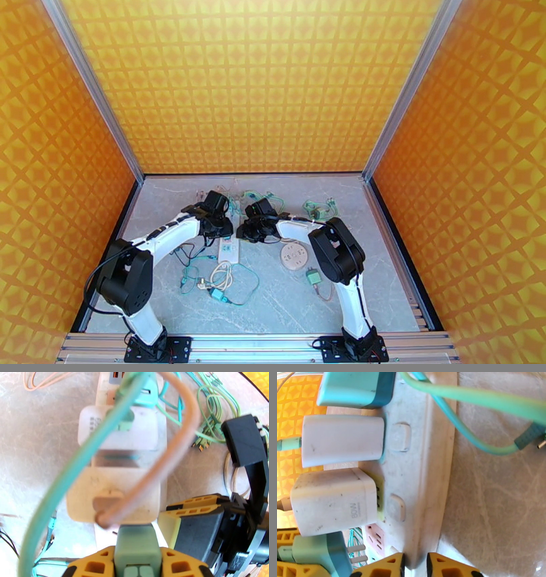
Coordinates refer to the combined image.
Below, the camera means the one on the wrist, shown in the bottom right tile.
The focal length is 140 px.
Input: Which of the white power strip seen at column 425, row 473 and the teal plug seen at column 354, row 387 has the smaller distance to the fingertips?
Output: white power strip
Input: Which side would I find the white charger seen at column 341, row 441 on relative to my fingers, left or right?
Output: left
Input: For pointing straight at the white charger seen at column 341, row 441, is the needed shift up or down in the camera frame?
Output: up
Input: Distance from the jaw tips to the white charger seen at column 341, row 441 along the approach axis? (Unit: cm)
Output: 1.0
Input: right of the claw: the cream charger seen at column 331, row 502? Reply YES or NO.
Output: NO
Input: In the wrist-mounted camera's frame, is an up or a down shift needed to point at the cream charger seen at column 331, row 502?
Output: up
